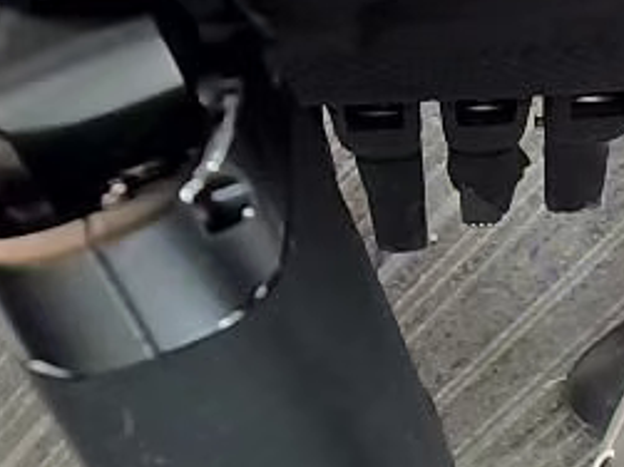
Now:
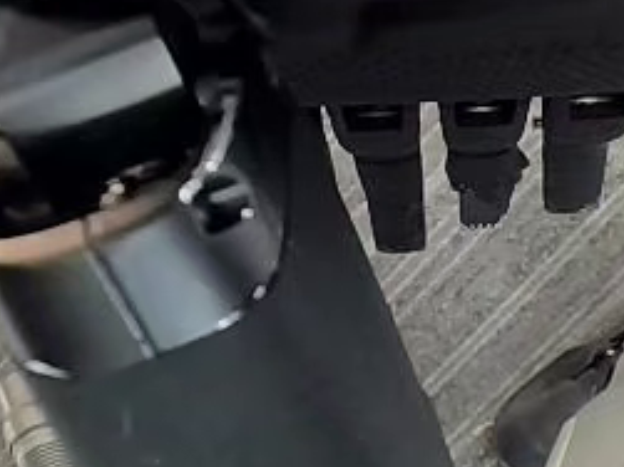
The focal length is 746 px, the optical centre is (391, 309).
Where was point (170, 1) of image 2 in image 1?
on the gripper
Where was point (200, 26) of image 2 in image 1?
on the gripper
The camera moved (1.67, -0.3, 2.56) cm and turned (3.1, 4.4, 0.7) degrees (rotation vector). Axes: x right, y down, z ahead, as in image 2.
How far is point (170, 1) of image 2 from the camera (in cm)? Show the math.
Same point in image 1: it moves with the camera, so can't triangulate
Depth ≈ 6.1 cm
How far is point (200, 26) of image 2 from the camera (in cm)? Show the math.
Same point in image 1: it moves with the camera, so can't triangulate
Depth ≈ 6.4 cm
